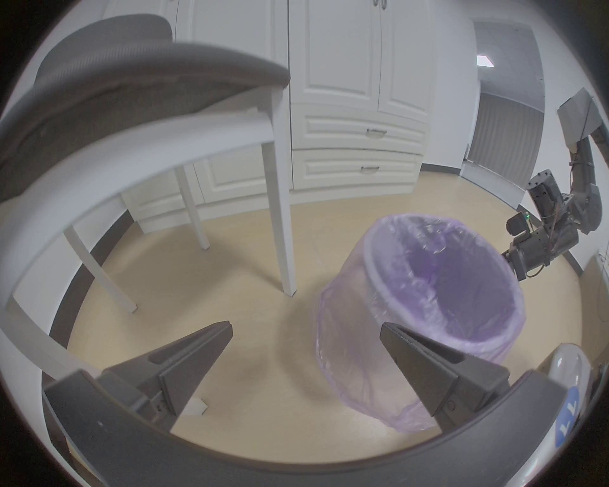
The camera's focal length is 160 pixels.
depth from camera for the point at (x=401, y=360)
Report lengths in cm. Somewhere near 6.2 centimeters.
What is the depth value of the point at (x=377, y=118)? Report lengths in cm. I'd estimate 59.2 centimeters.
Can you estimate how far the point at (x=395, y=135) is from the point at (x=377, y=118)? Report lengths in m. Estimated: 0.143 meters.
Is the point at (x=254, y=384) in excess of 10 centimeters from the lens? Yes.
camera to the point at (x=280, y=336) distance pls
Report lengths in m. 0.327 meters.
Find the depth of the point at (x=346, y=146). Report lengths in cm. It's 65.2 centimeters away.
